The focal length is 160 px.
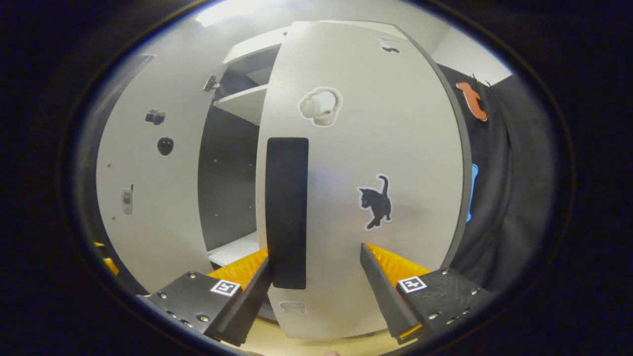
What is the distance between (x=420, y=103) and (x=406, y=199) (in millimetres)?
124

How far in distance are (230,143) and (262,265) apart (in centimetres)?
42.3

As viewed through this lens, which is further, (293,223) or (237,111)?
(237,111)

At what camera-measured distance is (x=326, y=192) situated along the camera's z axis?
0.15 metres

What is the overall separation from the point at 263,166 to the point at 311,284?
0.16 metres

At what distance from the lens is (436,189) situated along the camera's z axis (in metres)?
0.13

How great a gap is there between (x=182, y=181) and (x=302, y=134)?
0.28m

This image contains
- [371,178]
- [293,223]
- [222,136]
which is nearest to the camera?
[293,223]

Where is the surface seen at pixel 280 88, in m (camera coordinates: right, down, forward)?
(-0.044, -0.129, 0.157)

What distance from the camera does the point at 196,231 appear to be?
0.867 ft

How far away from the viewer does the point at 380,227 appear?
0.451 ft

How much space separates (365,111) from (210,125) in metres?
0.38

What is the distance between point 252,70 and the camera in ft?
1.17

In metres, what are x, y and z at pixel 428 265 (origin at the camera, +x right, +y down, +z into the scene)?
(0.130, 0.111, 0.125)

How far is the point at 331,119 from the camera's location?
14.7 cm

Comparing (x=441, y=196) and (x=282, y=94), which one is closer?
(x=441, y=196)

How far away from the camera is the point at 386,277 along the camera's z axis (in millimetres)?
79

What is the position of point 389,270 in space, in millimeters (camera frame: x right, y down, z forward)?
(53, 73, 89)

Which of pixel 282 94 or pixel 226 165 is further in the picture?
pixel 226 165

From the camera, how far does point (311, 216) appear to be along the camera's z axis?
0.15 meters

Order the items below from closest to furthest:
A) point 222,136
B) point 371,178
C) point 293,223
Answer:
point 293,223 → point 371,178 → point 222,136

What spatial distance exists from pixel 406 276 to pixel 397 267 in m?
0.01

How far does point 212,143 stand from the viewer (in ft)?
1.10
